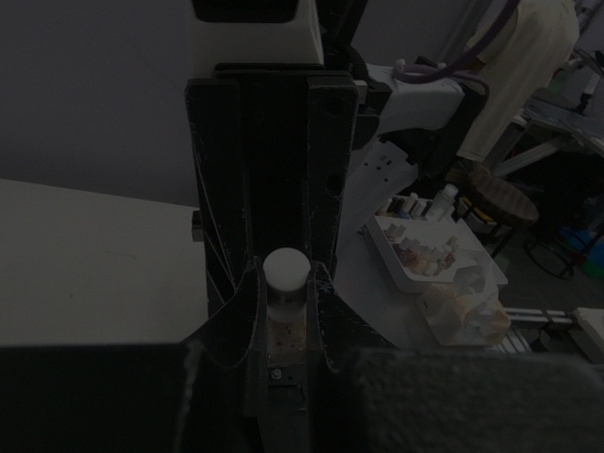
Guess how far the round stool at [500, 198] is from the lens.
1570 millimetres
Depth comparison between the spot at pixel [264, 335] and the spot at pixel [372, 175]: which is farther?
the spot at pixel [372, 175]
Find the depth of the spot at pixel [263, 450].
91 millimetres
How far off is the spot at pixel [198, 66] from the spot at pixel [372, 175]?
356 millimetres
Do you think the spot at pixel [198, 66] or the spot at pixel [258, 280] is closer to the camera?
the spot at pixel [258, 280]
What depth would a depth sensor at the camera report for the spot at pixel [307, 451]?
492 millimetres
